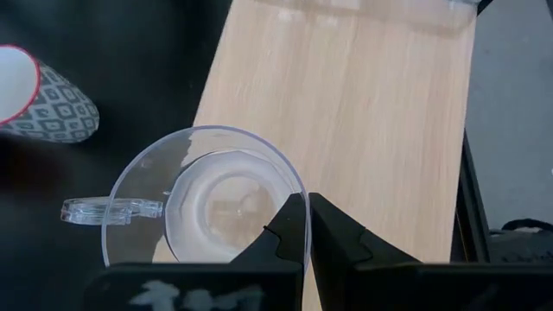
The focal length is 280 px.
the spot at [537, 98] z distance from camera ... 120.2 centimeters
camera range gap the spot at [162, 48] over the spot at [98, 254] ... 5.3 centimeters
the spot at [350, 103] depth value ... 20.6 centimeters
